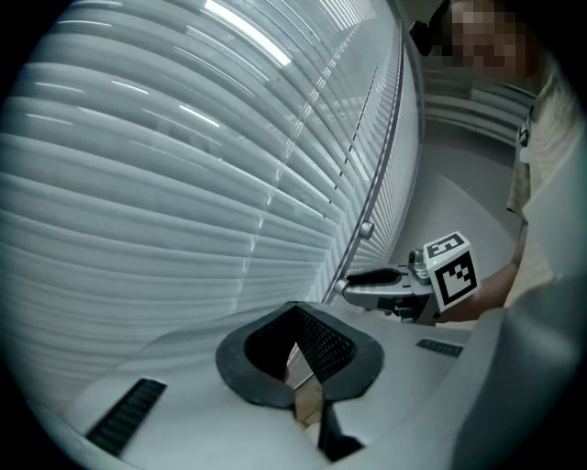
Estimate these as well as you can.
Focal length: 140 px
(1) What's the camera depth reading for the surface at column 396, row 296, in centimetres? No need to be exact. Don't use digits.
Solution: fifteen centimetres
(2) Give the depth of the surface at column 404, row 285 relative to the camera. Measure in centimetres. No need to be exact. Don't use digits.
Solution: sixteen centimetres
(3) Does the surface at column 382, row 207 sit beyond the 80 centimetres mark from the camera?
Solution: no
